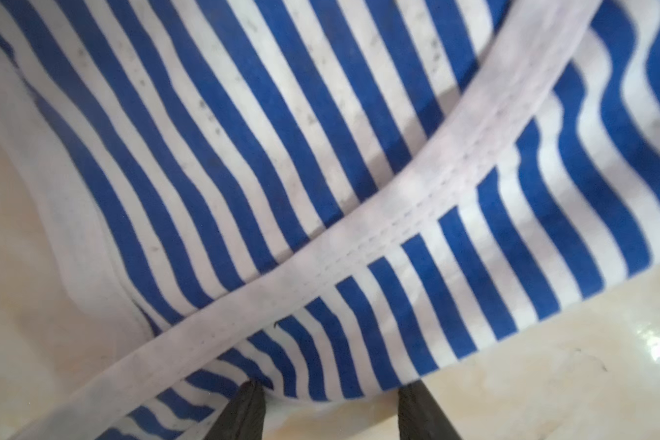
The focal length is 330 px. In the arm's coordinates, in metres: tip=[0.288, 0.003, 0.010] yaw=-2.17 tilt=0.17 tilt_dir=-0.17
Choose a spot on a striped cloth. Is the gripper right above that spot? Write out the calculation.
Striped cloth: pixel (208, 82)
Spot straight below the gripper: (323, 403)
Gap right in the picture ~ -0.023 m
Gap up in the picture ~ 0.081 m
Picture right, in the arm's axes = (cos(yaw), sin(yaw)) = (cos(-2.17), sin(-2.17)) = (-0.564, -0.826)
Picture up, in the arm's axes = (-sin(yaw), cos(yaw)) = (0.826, -0.564)
Move = gap right * picture right + gap up * picture up = -0.023 * (-0.564, -0.826) + 0.081 * (0.826, -0.564) = (0.080, -0.027) m
New position = tip + move = (0.288, 0.003) + (0.080, -0.027) = (0.368, -0.024) m
Distance to move = sqrt(0.080**2 + (-0.027)**2) = 0.084 m
Lined up (within 0.02 m)? 0.084 >= 0.02, so no
